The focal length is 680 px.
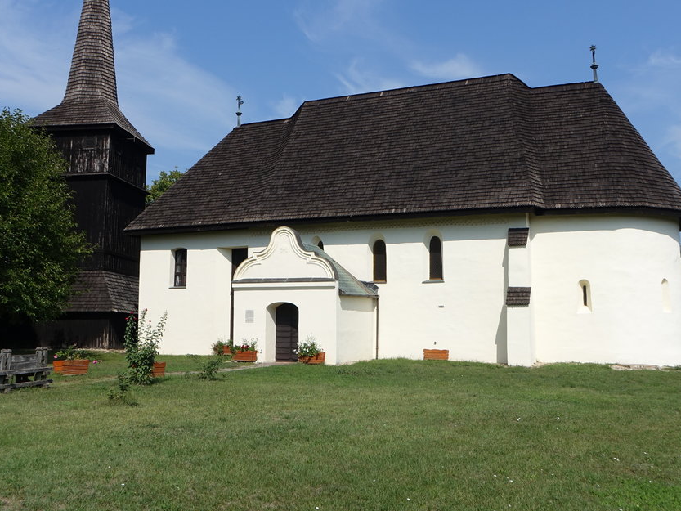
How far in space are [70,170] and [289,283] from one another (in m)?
13.9

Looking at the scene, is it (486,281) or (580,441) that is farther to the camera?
(486,281)

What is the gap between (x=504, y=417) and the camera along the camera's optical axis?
1152 centimetres

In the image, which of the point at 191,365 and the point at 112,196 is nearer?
the point at 191,365

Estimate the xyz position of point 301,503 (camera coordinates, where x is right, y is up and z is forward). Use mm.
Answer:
(-384, -2395, 6673)

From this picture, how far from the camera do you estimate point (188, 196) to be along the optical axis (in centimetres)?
2881

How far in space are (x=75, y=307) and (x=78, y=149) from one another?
23.8 feet

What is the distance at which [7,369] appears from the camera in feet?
47.0

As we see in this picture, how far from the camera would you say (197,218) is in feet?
90.0

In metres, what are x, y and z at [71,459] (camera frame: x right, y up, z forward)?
(-3.18, -2.41, 8.02)

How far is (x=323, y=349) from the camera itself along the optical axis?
873 inches

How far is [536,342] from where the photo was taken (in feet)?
75.7

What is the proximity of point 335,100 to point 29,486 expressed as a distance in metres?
24.6

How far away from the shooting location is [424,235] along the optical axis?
24199mm

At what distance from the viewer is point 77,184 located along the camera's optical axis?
3057 centimetres

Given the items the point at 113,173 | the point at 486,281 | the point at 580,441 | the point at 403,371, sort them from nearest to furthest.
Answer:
the point at 580,441, the point at 403,371, the point at 486,281, the point at 113,173

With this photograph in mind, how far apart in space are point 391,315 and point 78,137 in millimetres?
16930

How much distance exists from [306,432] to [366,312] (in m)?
14.3

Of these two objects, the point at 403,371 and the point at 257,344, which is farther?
the point at 257,344

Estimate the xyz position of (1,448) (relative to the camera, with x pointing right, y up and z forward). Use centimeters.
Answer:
(-429, -243, 853)

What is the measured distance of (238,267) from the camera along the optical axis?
2424cm

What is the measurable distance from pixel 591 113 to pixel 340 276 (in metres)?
11.1

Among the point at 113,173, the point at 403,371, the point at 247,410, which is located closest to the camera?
the point at 247,410
